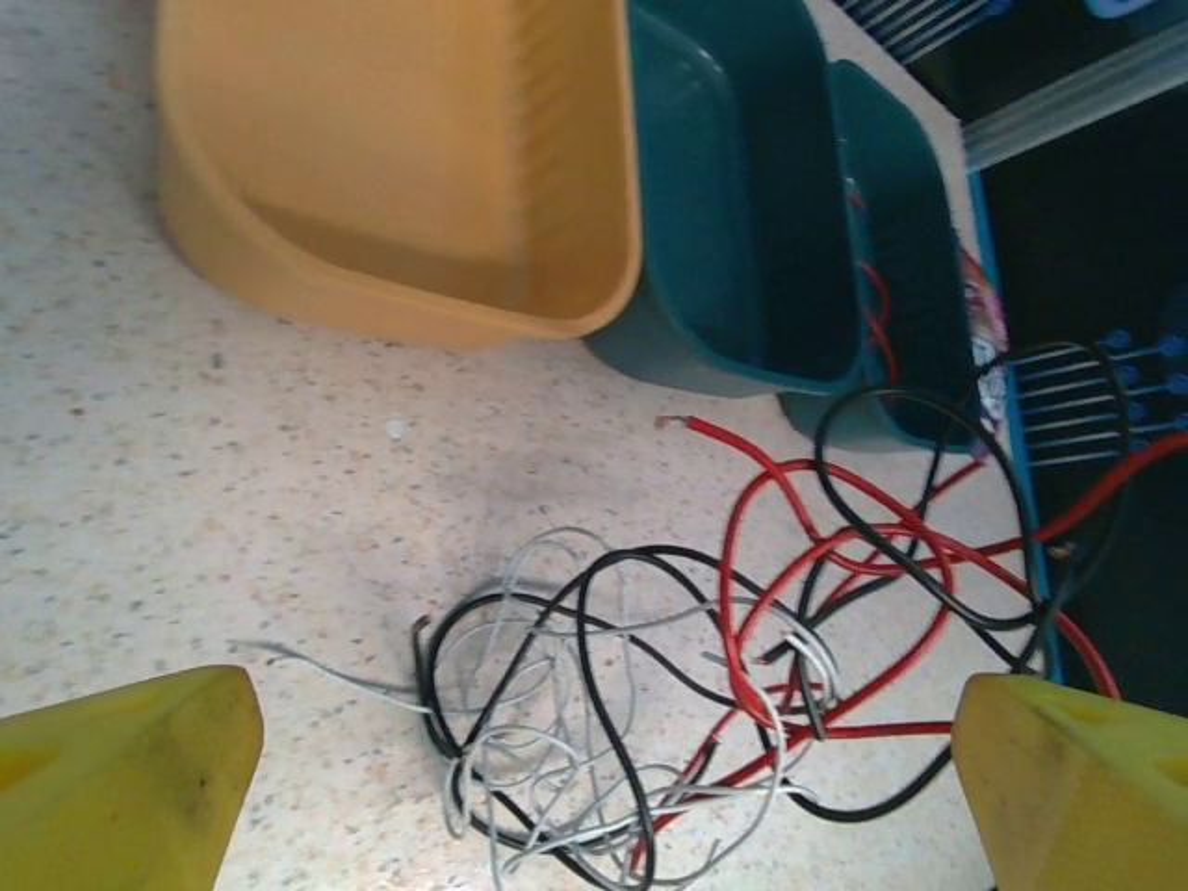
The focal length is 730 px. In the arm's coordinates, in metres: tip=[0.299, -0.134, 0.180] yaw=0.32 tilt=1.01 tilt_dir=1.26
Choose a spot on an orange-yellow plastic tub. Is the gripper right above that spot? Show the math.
Orange-yellow plastic tub: pixel (405, 171)
Spot straight below the gripper: (217, 673)
Error right in the picture ~ 0.041 m
Error up in the picture ~ 0.190 m
Picture right, in the arm's axes = (cos(yaw), sin(yaw)) = (cos(0.32), sin(0.32)) = (0.949, 0.315)
Picture up, in the arm's axes = (-sin(yaw), cos(yaw)) = (-0.315, 0.949)
Move = error right * picture right + error up * picture up = 0.041 * (0.949, 0.315) + 0.190 * (-0.315, 0.949) = (-0.021, 0.193) m
New position = tip + move = (0.299, -0.134) + (-0.021, 0.193) = (0.278, 0.059) m
Distance to move = sqrt((-0.021)**2 + 0.193**2) = 0.194 m
Lined up (within 0.02 m)? 0.194 >= 0.02, so no
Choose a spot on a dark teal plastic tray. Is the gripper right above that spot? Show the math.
Dark teal plastic tray: pixel (745, 305)
Spot straight below the gripper: (217, 673)
Error right in the picture ~ 0.254 m
Error up in the picture ~ 0.203 m
Picture right, in the arm's axes = (cos(yaw), sin(yaw)) = (cos(0.32), sin(0.32)) = (0.949, 0.315)
Picture up, in the arm's axes = (-sin(yaw), cos(yaw)) = (-0.315, 0.949)
Move = error right * picture right + error up * picture up = 0.254 * (0.949, 0.315) + 0.203 * (-0.315, 0.949) = (0.177, 0.273) m
New position = tip + move = (0.299, -0.134) + (0.177, 0.273) = (0.476, 0.139) m
Distance to move = sqrt(0.177**2 + 0.273**2) = 0.325 m
Lined up (within 0.02 m)? 0.325 >= 0.02, so no
